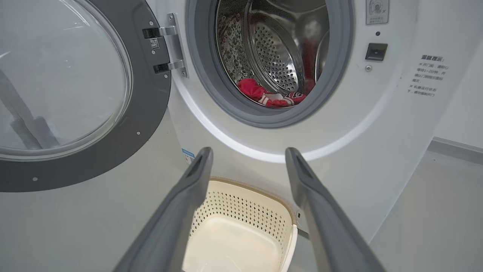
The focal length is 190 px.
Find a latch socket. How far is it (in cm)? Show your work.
Location: (376, 51)
Opposite edges: (367, 50), (385, 52)
Apparent span = sqrt((385 - 367)^2 + (52 - 50)^2) = 18 px
Physical span ≈ 2.0 cm
Depth = focal length * physical span / apparent span = 190 * 2.0 / 18 = 21.1 cm
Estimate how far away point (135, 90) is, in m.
0.353
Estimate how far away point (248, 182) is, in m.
0.470
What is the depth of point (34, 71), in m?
0.253
